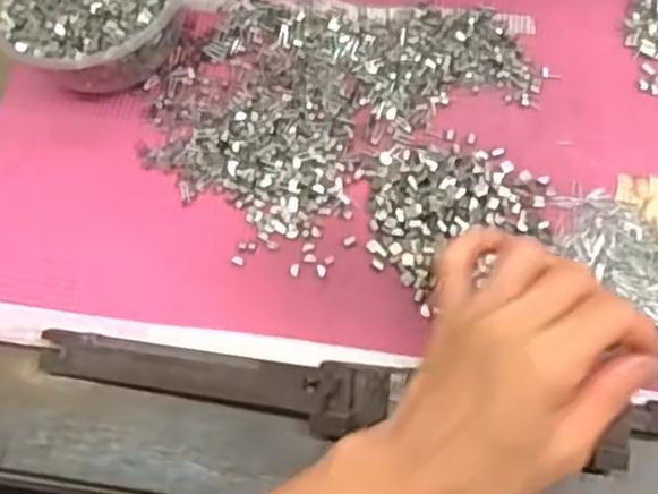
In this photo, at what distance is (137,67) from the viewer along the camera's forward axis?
0.474m

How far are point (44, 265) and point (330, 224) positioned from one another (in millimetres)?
154

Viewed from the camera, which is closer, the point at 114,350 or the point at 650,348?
the point at 650,348

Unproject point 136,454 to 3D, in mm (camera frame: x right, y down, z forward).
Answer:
(-92, 99, 421)

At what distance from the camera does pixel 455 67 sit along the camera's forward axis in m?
0.467

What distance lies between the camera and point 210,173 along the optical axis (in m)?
0.458

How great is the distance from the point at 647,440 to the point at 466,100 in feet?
0.674

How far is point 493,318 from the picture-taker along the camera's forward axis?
0.336 m

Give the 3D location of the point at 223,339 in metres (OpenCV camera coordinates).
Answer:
(-0.051, 0.044, 0.418)

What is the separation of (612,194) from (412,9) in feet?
0.551

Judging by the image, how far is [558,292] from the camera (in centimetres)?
34.1

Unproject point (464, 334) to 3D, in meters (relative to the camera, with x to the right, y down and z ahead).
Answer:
(0.058, 0.036, 0.341)

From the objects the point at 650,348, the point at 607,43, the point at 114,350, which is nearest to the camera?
the point at 650,348

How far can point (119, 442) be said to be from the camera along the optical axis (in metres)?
0.423

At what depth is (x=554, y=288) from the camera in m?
0.343

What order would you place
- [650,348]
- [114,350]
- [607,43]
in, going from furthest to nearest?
1. [607,43]
2. [114,350]
3. [650,348]

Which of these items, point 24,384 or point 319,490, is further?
point 24,384

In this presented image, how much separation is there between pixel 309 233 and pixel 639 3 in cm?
25.3

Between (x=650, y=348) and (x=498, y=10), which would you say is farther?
(x=498, y=10)

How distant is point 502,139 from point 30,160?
0.889 ft

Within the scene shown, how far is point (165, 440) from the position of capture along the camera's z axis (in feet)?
1.376

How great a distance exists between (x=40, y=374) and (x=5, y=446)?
36mm

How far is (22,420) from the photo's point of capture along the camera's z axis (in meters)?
0.431
